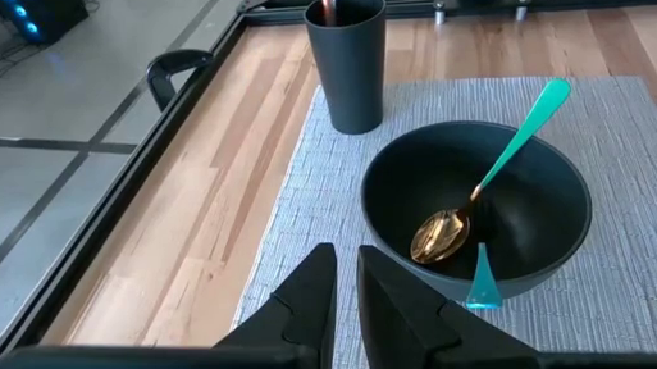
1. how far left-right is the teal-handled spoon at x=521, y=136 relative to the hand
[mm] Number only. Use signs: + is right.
150
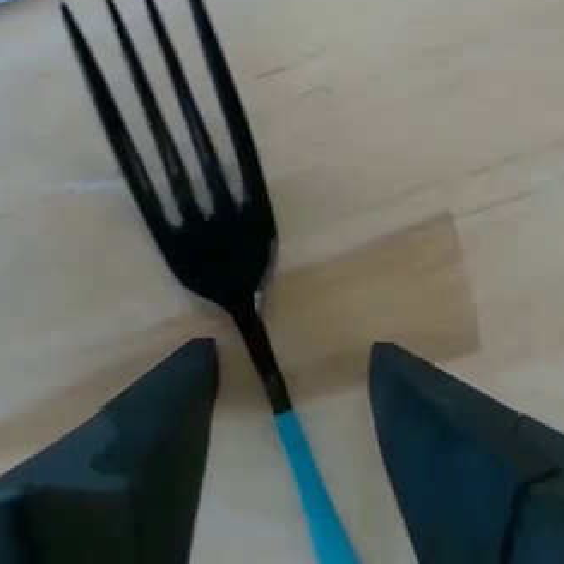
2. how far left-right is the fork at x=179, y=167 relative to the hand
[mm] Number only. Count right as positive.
-23
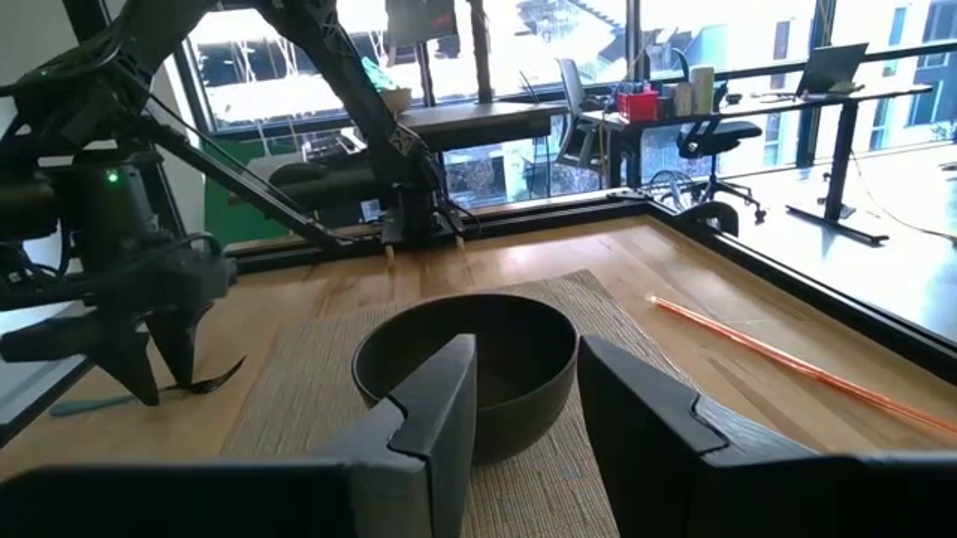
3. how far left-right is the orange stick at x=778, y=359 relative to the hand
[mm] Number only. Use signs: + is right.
230
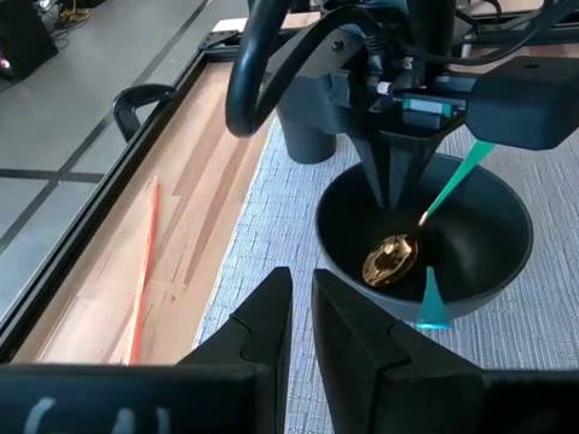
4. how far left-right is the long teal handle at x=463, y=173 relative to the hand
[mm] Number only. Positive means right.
148
